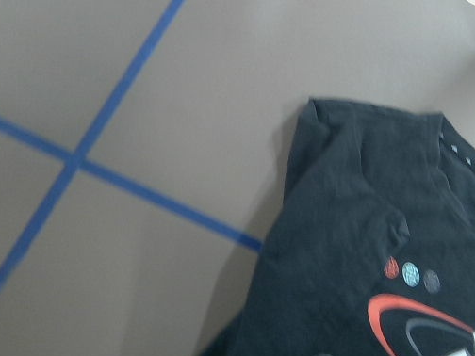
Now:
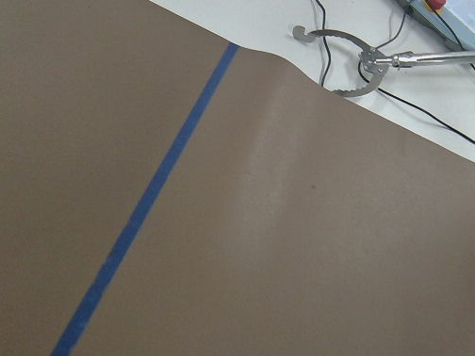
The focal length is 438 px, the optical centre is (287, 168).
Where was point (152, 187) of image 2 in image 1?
out of view
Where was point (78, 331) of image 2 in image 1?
[145, 53]
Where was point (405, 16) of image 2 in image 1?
out of view
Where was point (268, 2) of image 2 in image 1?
out of view
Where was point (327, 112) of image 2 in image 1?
out of view
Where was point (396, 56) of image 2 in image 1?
out of view
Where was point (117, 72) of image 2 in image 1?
out of view
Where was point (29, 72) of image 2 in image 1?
out of view
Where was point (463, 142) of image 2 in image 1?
hidden
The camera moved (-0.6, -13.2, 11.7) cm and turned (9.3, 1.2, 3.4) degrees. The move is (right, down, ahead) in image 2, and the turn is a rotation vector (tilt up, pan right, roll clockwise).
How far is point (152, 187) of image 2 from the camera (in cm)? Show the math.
Match in image 1: out of view, so can't triangulate
Depth by eye ~ 33.5 cm
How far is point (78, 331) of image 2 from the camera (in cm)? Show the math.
Match in image 1: (145, 53)
Lens distortion: small
With the camera's turn undone = (145, 53) rotated by (-9.3, -1.2, -3.4) degrees = (134, 135)
Disparity in y = 135 - 331 = -196 px
Pixels from centre = 135 - 168 = -33 px
Depth = (focal length * move down - pixels from centre * move ahead) / disparity = (438 * (-13.2) - (-33) * 11.7) / (-196) = (-5781.6 - (-386.1)) / (-196) = -5395.5 / (-196) = 27.5 cm
